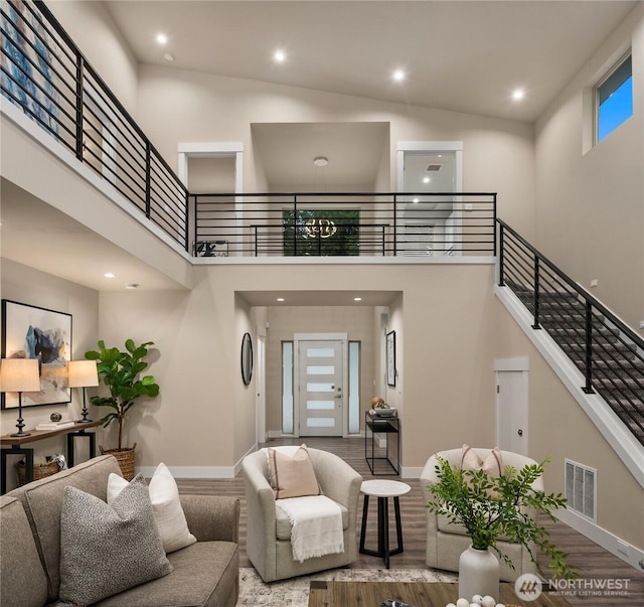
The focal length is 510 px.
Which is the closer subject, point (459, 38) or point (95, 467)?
point (95, 467)

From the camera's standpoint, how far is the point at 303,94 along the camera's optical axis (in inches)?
297

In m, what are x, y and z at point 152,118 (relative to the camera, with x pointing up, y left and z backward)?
(2.70, 2.48, -7.47)

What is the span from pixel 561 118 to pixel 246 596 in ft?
21.6

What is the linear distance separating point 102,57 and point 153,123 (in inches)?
53.6

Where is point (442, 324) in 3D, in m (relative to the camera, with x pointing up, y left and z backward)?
(-0.26, -1.49, -6.33)

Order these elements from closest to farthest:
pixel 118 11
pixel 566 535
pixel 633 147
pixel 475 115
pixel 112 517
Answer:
1. pixel 112 517
2. pixel 566 535
3. pixel 633 147
4. pixel 118 11
5. pixel 475 115

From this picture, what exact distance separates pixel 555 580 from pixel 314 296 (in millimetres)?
4367

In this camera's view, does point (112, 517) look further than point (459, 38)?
No

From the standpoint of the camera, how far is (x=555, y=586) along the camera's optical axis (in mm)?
3129

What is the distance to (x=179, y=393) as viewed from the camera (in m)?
6.32

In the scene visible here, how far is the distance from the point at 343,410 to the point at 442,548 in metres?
6.33

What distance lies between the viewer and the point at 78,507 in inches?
86.4

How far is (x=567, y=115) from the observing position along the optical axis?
654cm

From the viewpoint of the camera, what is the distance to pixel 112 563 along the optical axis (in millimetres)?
2170

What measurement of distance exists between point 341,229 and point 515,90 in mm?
4085

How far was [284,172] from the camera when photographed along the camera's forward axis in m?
9.72

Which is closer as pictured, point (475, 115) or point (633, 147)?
point (633, 147)

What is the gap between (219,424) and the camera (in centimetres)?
629

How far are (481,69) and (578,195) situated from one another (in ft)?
6.50

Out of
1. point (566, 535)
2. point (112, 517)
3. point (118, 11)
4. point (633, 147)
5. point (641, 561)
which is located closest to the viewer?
point (112, 517)

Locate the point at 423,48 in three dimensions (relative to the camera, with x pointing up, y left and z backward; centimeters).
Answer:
(307, -122, -617)

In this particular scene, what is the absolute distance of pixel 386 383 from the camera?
314 inches
